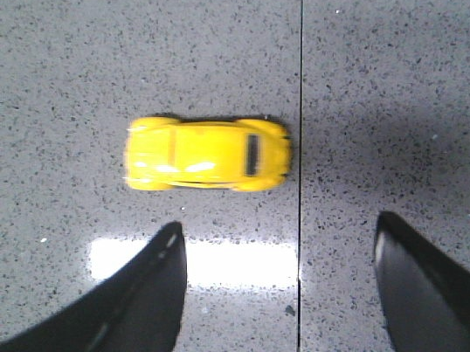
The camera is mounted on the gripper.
Input: Distance from the end of the fingers to the yellow beetle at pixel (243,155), please.
(A) 8.4 centimetres (B) 15.3 centimetres
Output: B
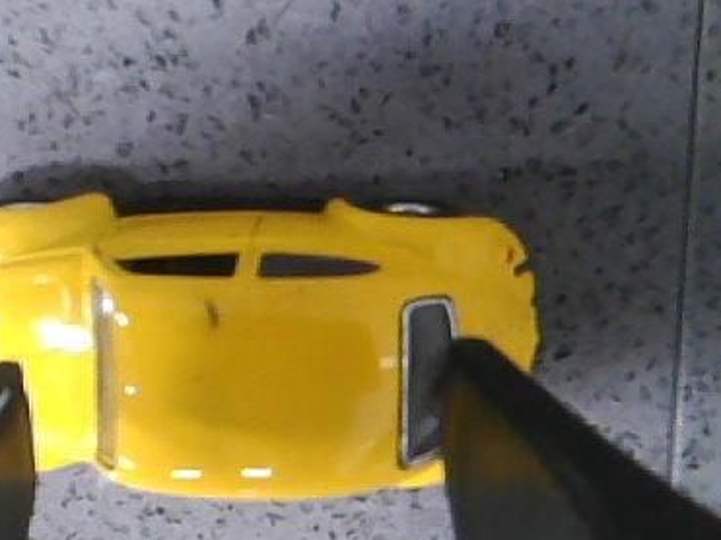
Input: Distance from the end of the fingers to the yellow beetle, please. I need it in centimeters.
Output: 2.5 centimetres
